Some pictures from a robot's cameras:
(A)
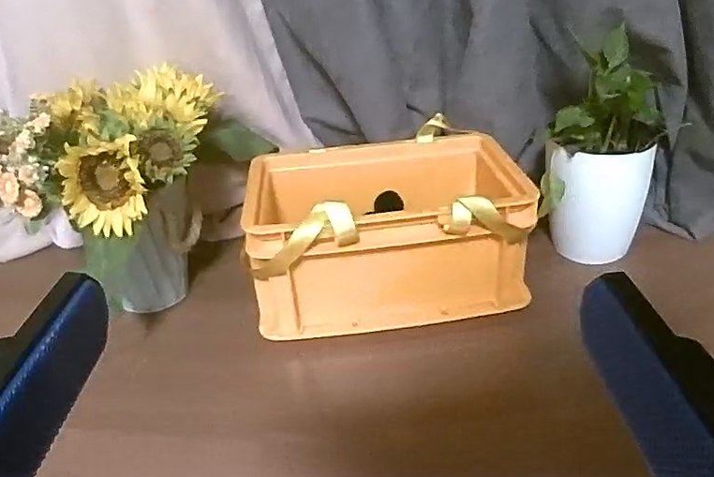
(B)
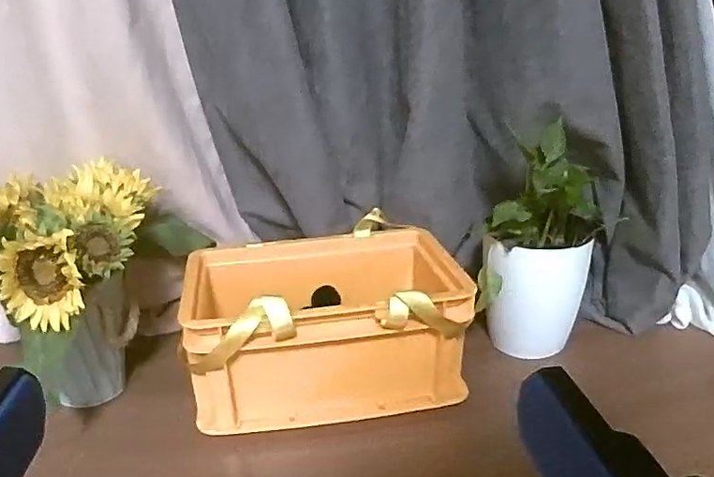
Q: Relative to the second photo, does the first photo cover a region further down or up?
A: down
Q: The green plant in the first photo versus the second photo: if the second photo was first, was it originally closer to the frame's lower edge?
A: yes
